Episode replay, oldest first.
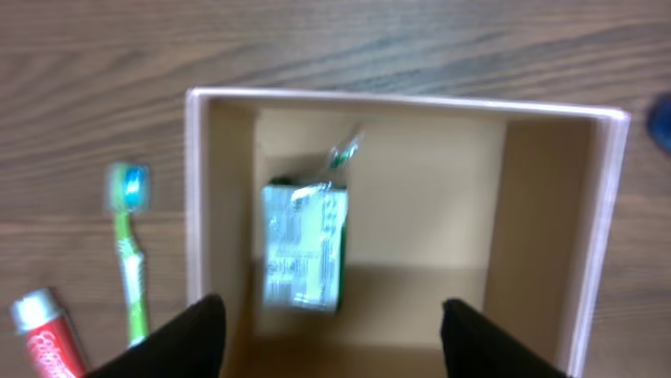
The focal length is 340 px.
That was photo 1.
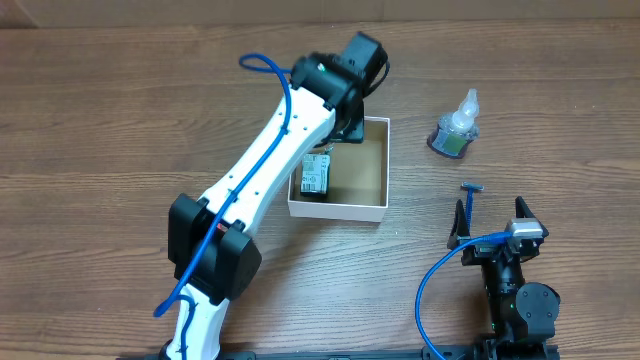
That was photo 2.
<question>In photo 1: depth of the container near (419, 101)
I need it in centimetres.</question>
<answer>~14.9 centimeters</answer>
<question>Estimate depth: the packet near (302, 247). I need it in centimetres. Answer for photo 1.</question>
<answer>~23.3 centimeters</answer>
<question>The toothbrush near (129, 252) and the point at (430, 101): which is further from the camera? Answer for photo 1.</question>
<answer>The toothbrush near (129, 252)</answer>
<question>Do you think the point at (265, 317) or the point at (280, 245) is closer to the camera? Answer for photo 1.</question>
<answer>The point at (280, 245)</answer>
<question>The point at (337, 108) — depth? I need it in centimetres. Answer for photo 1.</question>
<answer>~24.3 centimeters</answer>
